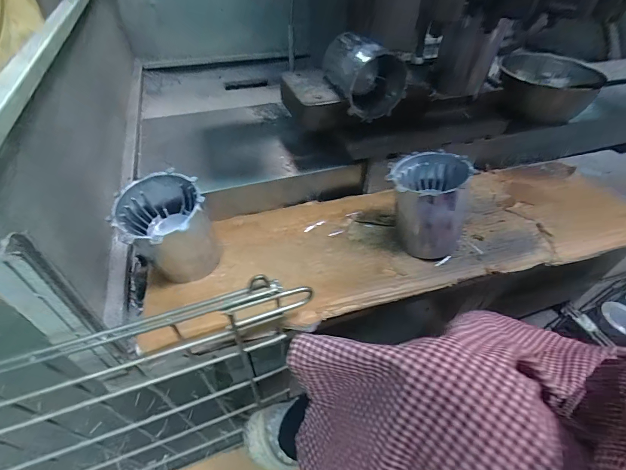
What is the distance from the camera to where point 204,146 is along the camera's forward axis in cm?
53.8

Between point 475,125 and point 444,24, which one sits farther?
point 475,125

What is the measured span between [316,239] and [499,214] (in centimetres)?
29.3

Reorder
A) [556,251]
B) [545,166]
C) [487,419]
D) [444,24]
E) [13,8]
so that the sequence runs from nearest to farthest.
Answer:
[487,419] < [444,24] < [556,251] < [545,166] < [13,8]

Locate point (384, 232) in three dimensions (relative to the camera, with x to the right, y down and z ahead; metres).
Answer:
(0.106, -0.004, 0.482)

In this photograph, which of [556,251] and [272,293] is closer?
[272,293]

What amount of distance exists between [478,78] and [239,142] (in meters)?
0.414

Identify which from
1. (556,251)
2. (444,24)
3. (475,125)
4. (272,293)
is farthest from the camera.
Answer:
(475,125)

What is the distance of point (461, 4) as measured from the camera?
1.149 ft

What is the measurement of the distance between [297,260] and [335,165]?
0.169 m

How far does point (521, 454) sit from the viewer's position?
9.35 inches

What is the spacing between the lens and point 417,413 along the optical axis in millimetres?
265

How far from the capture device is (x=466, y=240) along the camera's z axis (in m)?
0.471

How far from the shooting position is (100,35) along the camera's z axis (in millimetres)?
677

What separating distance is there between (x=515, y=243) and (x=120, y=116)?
77.5 centimetres

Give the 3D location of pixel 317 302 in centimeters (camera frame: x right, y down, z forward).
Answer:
(0.5, 8.2, 39.2)

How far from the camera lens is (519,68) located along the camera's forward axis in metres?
0.624

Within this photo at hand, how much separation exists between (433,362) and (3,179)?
39.4 centimetres

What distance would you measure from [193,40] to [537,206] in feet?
3.569

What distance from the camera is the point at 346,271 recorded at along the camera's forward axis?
427 millimetres

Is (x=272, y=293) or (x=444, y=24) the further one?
(x=444, y=24)

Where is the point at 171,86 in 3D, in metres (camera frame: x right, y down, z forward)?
(-0.427, -0.451, 0.980)

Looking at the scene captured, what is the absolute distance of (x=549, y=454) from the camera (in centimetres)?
23.6
